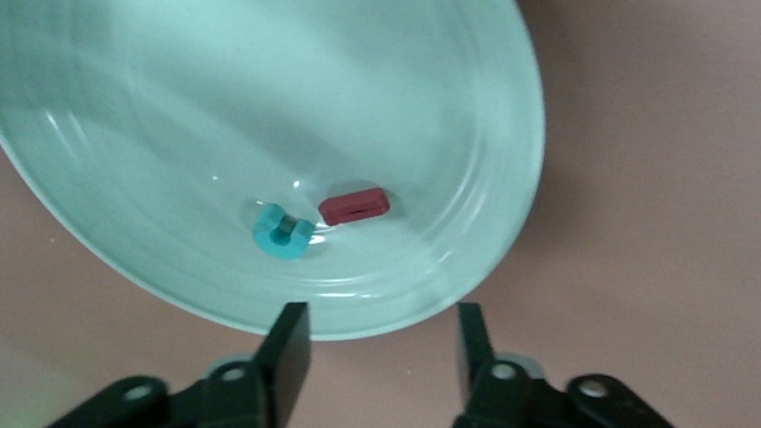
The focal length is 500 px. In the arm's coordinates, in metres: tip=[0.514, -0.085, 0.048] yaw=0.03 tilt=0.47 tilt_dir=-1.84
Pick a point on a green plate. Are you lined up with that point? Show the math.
Green plate: pixel (192, 21)
Going straight down, the gripper lands at: (403, 237)
Error right in the image ≈ -0.075 m
Error up in the image ≈ 0.085 m
Image right, in the arm's axes = (cos(yaw), sin(yaw)) = (cos(0.03), sin(0.03)) = (1.000, 0.030)
Image up, in the arm's axes = (-sin(yaw), cos(yaw)) = (-0.030, 1.000)
Move = error right × image right + error up × image up = -0.075 × (1.000, 0.030) + 0.085 × (-0.030, 1.000) = (-0.078, 0.083) m
New position = tip + move = (0.514, -0.085) + (-0.078, 0.083) = (0.436, -0.002) m
Length of the move = √((-0.078)² + 0.083²) = 0.114 m
Lined up (within 0.02 m)? 0.114 ≥ 0.02, so no
